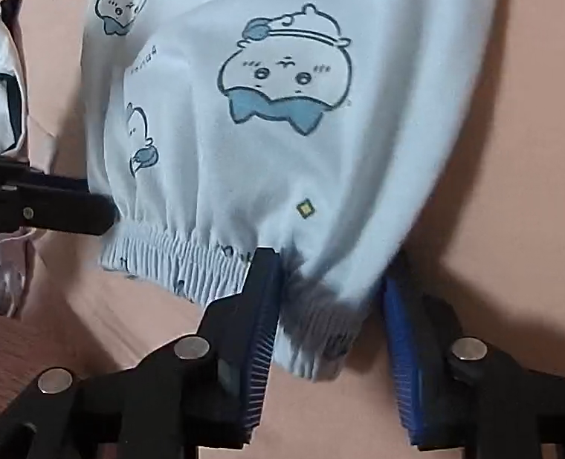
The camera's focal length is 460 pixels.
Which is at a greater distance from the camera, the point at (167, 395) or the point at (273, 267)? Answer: the point at (273, 267)
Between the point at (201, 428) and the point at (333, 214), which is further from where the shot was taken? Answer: the point at (333, 214)
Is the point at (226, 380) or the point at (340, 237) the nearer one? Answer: the point at (226, 380)
